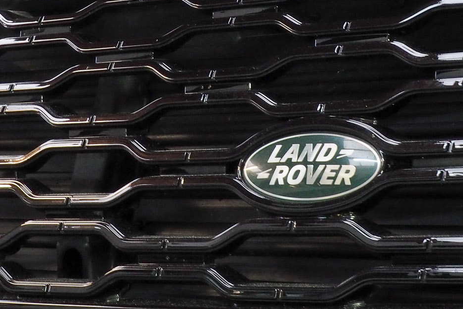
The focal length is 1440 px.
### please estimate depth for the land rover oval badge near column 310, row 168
The camera is 108.9cm from the land rover oval badge near column 310, row 168.

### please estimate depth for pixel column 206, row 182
The camera is 110.1cm from pixel column 206, row 182.

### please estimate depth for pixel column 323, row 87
The camera is 111.5cm from pixel column 323, row 87.

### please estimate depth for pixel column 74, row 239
The camera is 112.3cm from pixel column 74, row 239.

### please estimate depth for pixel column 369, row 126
The camera is 108.7cm from pixel column 369, row 126.

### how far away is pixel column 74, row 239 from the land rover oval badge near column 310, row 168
Best guess: 19.3cm.

